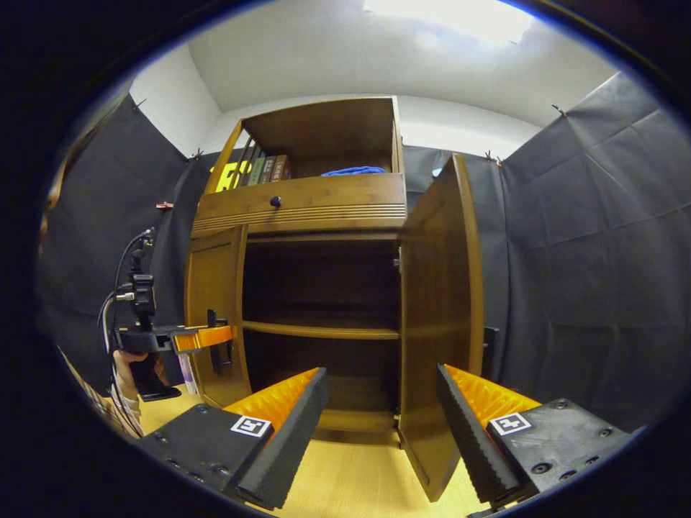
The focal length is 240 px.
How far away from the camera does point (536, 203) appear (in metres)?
0.77

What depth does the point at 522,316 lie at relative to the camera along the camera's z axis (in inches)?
31.74

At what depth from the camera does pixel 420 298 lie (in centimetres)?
29.4

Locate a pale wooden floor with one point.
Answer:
[357,482]

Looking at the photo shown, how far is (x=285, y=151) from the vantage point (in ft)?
3.04

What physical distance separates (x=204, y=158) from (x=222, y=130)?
990mm

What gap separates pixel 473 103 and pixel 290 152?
214.9 cm

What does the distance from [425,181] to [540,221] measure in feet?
2.08

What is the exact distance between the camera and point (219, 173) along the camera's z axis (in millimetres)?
635

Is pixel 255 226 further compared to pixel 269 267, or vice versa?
pixel 269 267

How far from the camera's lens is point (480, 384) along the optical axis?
0.09 m

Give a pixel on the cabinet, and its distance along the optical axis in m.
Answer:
(306, 208), 0.496 m

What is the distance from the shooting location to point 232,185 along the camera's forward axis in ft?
2.42

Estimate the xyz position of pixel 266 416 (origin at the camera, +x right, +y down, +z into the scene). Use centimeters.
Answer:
(-4.1, 8.3, 8.0)

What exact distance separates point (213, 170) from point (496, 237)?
1.29 meters

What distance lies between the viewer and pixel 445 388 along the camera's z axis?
0.11 meters

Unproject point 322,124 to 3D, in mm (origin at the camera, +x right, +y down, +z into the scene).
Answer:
(-113, -592, 755)

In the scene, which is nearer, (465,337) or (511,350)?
(465,337)

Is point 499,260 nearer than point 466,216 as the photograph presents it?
No
